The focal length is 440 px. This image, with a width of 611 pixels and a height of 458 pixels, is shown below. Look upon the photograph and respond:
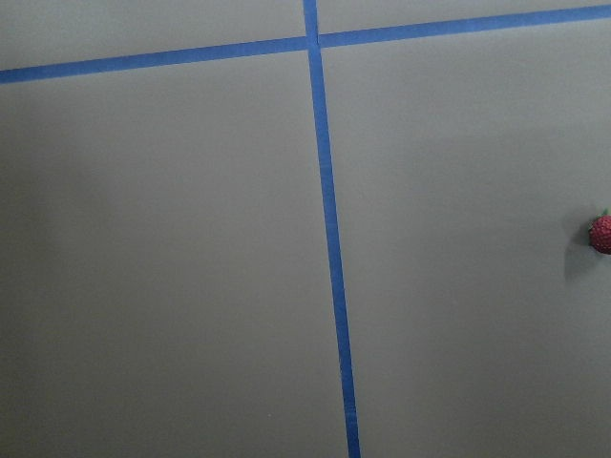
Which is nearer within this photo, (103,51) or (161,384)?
(103,51)

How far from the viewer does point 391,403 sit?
0.367m

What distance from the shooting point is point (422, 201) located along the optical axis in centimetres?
34.7

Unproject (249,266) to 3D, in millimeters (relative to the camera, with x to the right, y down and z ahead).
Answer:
(-45, 28, 353)

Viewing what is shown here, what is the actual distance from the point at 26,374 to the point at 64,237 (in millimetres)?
120

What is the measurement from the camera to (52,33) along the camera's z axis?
330 millimetres

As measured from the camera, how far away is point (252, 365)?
363 mm

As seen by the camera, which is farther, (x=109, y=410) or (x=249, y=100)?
(x=109, y=410)

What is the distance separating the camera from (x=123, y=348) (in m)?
0.360

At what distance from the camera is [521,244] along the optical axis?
0.352 meters

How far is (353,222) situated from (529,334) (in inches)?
6.73

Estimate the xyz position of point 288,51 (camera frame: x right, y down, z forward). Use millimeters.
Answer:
(-13, -135, 332)

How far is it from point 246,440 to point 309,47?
319 mm

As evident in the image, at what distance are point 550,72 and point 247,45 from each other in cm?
23.0

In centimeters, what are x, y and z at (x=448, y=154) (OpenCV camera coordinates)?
(11.0, -6.0, 34.3)

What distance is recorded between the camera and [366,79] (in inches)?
13.22

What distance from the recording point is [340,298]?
1.169 ft

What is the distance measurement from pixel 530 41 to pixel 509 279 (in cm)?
18.3

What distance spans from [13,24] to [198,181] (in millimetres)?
179

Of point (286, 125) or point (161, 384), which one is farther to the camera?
point (161, 384)

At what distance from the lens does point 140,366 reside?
36.2 cm
